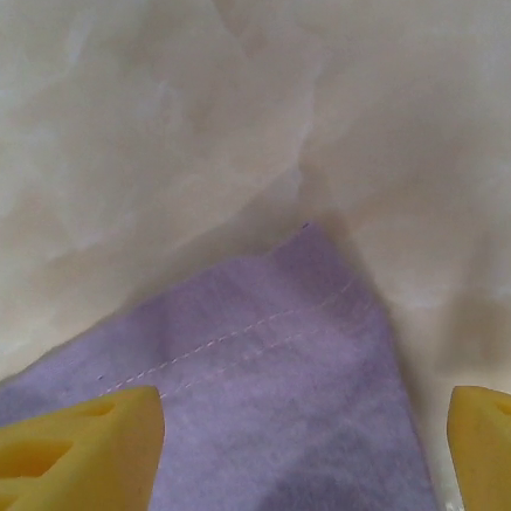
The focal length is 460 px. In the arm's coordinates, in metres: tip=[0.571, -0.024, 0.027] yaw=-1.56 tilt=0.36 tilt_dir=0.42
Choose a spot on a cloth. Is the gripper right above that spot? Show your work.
Cloth: at (268, 356)
Spot straight below the gripper: (314, 381)
Gap right in the image ≈ -0.011 m
Gap up in the image ≈ 0.006 m
Image right, in the arm's axes = (cos(yaw), sin(yaw)) = (cos(-1.56), sin(-1.56)) = (0.011, -1.000)
Image up, in the arm's axes = (-sin(yaw), cos(yaw)) = (1.000, 0.011)
Move = gap right × image right + gap up × image up = -0.011 × (0.011, -1.000) + 0.006 × (1.000, 0.011) = (0.006, 0.011) m
Goal = tip + move = (0.571, -0.024) + (0.006, 0.011) = (0.577, -0.013) m
Length of the move = √(0.006² + 0.011²) = 0.013 m
Lined up (within 0.02 m)? 0.013 < 0.02, so yes
